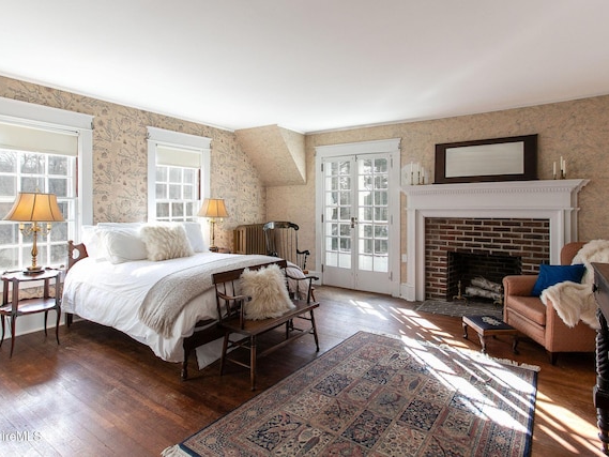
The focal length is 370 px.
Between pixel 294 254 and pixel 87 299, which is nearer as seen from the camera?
pixel 87 299

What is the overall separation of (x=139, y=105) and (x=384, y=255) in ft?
12.7

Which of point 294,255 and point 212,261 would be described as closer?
point 212,261

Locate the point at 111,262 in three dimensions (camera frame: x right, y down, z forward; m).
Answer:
(-1.89, 0.33, 3.57)

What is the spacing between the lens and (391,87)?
3748 mm

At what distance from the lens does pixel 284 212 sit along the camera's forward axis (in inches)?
253

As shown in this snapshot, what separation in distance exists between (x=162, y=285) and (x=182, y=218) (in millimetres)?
2459

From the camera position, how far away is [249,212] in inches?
246

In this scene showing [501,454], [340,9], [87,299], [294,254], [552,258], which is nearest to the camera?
[501,454]

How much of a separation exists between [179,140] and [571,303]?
15.4ft

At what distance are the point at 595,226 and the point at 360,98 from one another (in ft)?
9.63

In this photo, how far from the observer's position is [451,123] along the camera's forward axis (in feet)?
15.8

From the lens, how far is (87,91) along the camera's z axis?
390cm

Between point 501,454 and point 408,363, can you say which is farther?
point 408,363

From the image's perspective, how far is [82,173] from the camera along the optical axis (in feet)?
13.1

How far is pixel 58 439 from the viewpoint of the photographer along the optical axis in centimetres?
203

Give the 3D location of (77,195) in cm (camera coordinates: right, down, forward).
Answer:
(-250, -37, 401)

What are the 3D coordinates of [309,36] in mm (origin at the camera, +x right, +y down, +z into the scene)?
(39, -1388, 2648)

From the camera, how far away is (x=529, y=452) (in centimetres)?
194

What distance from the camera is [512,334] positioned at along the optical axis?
3235mm

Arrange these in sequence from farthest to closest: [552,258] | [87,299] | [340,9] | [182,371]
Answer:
[552,258] → [87,299] → [182,371] → [340,9]

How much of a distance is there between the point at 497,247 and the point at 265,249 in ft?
11.4

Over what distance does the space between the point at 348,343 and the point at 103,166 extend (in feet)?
11.0
